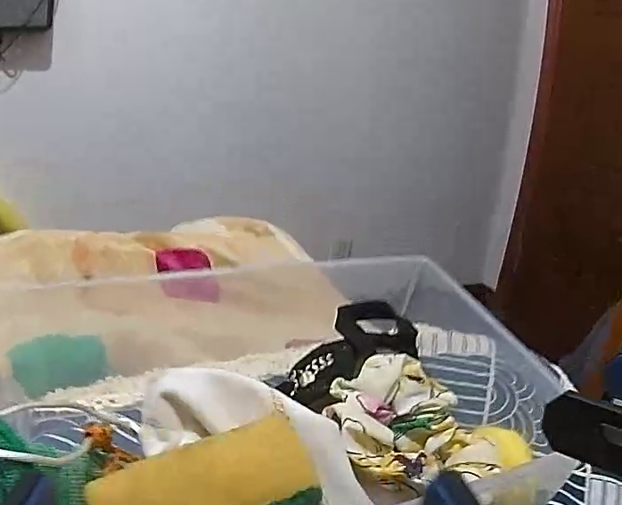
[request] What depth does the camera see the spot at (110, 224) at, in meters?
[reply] 1.531 meters
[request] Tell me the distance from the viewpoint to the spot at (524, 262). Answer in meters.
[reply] 2.264 meters
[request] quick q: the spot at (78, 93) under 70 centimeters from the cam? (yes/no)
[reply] no
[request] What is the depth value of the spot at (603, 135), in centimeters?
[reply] 187.8 centimeters
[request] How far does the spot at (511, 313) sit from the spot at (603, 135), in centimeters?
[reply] 89.4 centimeters
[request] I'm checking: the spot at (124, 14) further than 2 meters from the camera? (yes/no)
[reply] no
